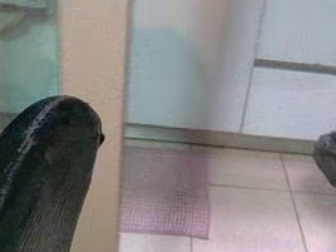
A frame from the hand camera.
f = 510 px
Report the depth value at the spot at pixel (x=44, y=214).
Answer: ~3.0 in
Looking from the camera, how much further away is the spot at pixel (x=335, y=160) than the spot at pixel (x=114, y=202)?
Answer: ~11.7 in
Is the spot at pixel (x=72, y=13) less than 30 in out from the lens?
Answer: yes
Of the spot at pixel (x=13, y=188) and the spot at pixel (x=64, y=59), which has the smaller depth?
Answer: the spot at pixel (x=13, y=188)
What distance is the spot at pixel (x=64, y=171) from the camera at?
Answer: ~3.4 in
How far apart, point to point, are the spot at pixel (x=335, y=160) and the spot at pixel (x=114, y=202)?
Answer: ~17.6 in
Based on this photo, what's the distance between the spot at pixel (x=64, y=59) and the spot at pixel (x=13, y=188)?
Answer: ~15.6 in
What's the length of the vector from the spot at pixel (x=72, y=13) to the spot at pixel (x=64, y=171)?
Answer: ~14.2 in
